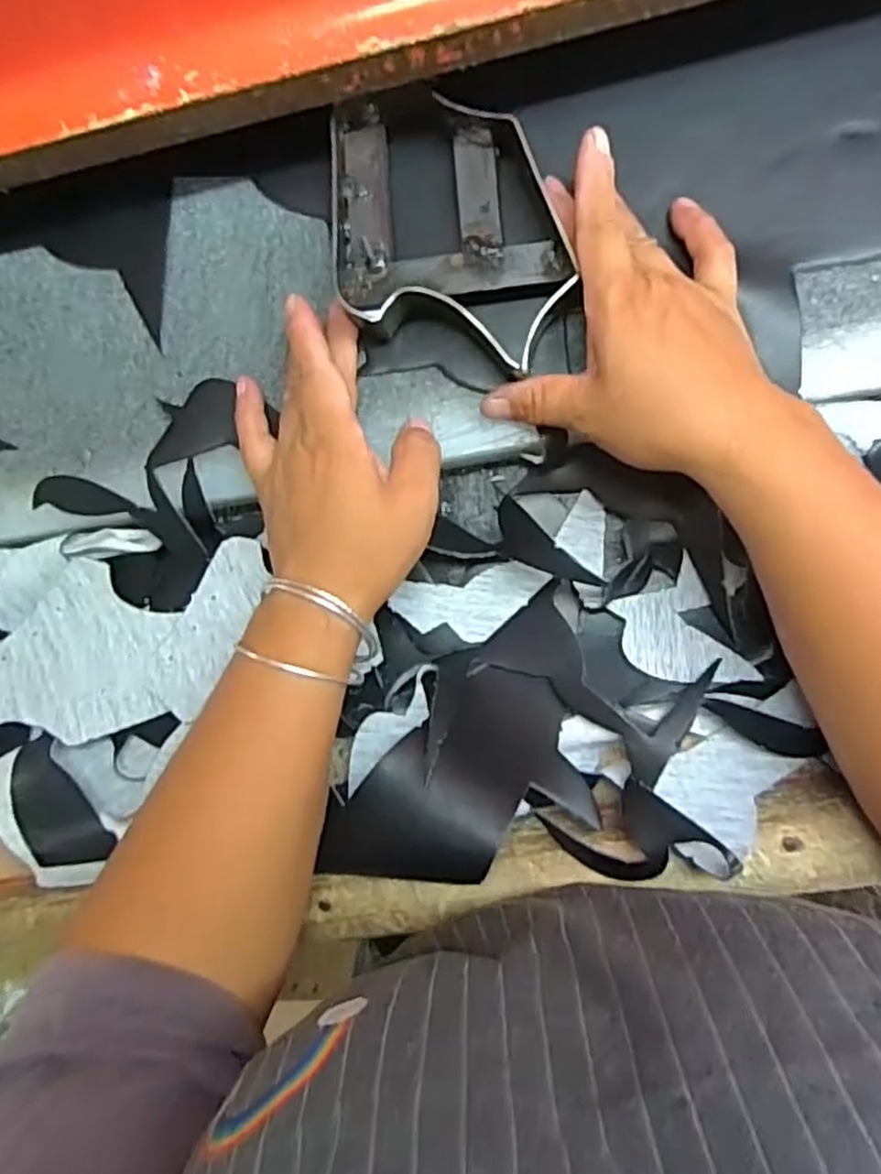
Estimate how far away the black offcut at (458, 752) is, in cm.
36.9
